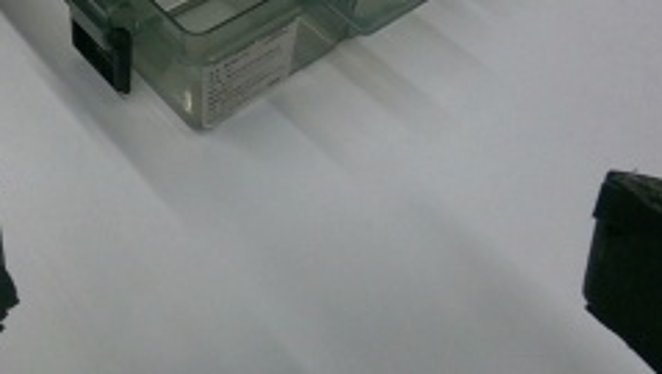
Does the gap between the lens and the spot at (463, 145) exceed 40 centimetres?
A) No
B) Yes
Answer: A
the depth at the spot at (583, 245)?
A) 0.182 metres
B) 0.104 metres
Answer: A
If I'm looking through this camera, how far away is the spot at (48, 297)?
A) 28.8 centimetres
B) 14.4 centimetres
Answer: B
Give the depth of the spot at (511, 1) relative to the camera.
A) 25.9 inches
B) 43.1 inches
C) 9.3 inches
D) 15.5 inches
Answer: C
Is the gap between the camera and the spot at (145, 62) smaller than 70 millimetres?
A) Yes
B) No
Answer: B
